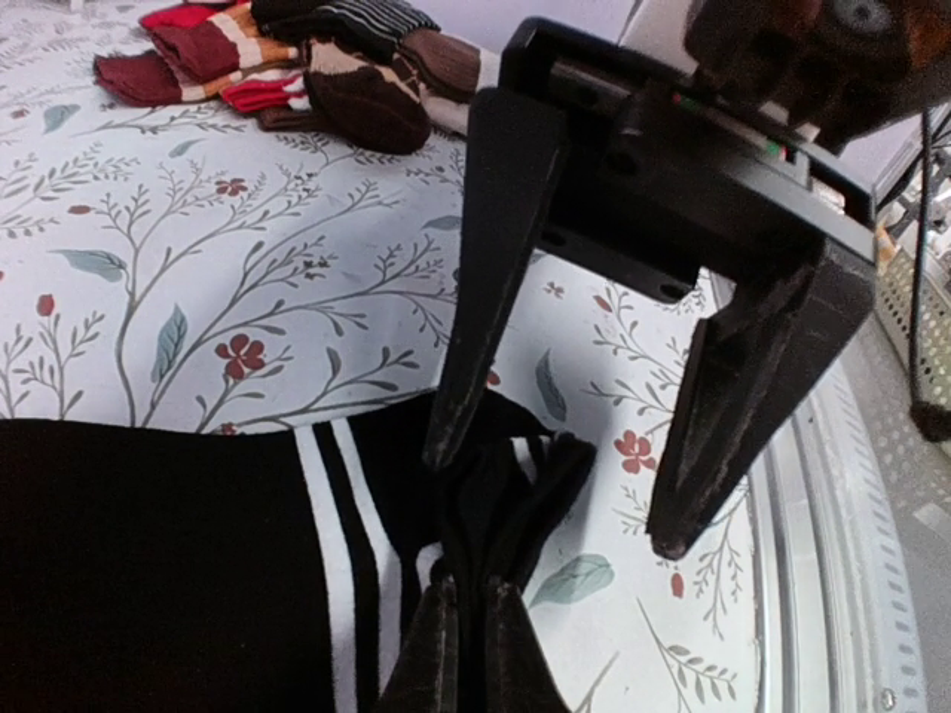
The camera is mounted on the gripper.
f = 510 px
In the wrist camera image, pointing straight at the sock @ <372, 100> requires the gripper to move up.
The approach-axis offset between the TCP and the sock @ <372, 100> is 18.4 centimetres.
To center on the sock @ <372, 100>, the arm must translate left.
